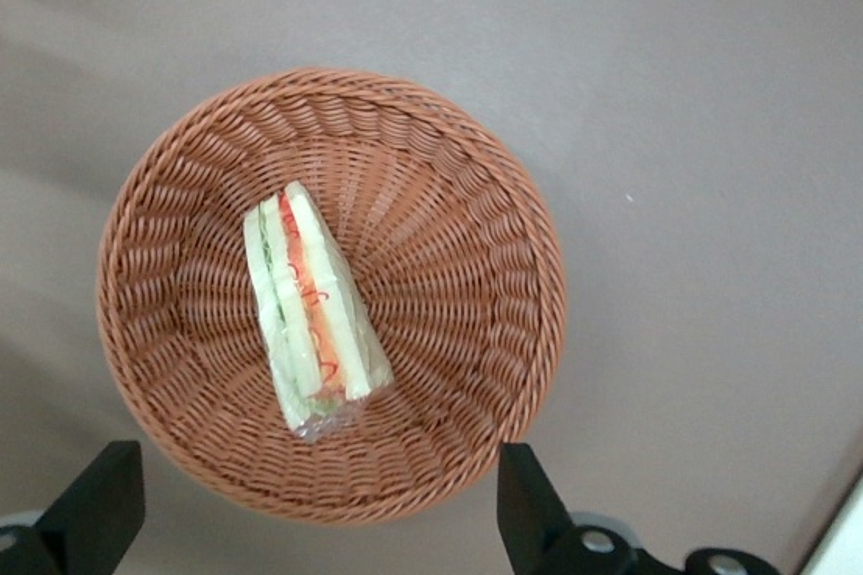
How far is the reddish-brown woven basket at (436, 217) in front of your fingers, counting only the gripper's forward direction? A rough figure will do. 25cm more.
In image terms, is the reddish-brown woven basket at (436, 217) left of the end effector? No
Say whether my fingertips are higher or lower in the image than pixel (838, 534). In the image, the fingertips appear higher than pixel (838, 534).
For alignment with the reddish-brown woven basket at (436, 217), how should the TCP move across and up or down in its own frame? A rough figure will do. Shift 6cm to the right and 4cm up.
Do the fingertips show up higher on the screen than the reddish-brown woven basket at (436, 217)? No.
